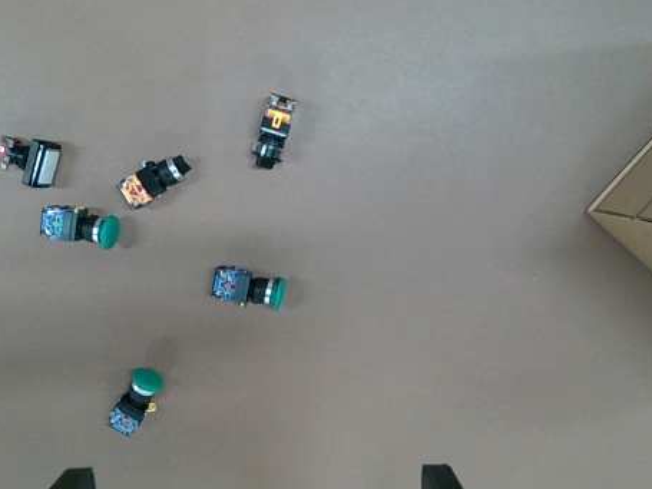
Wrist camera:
depth reading for the brown tabletop at pixel (436, 114):
61.6 cm
point (204, 430) observed depth:
66.7 cm
distance from camera to point (353, 473):
68.3 cm
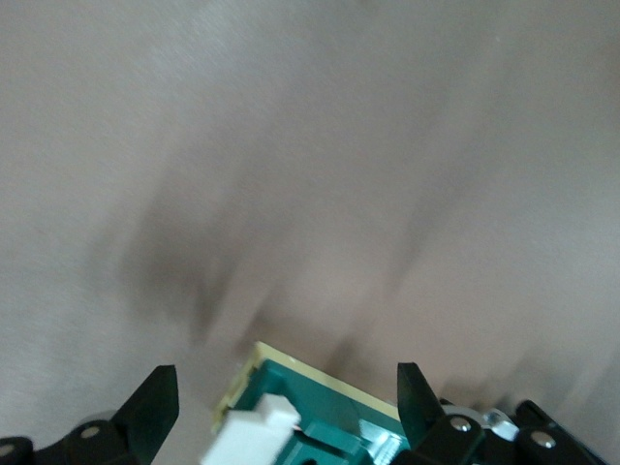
depth reading for point (585, 149):
22.3 cm
the switch at pixel (329, 421) observed depth:
15.4 cm
distance from camera to point (109, 225):
15.5 cm
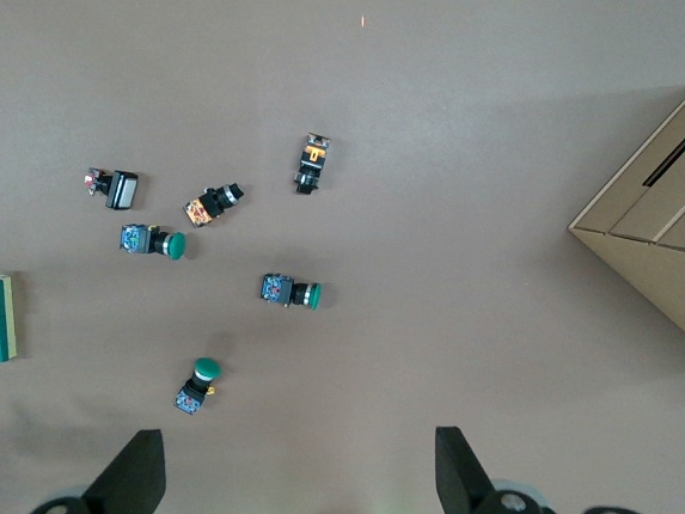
depth reading for point (282, 350):
66.7 cm
point (203, 288) observed depth:
65.1 cm
distance from camera to point (133, 342):
66.3 cm
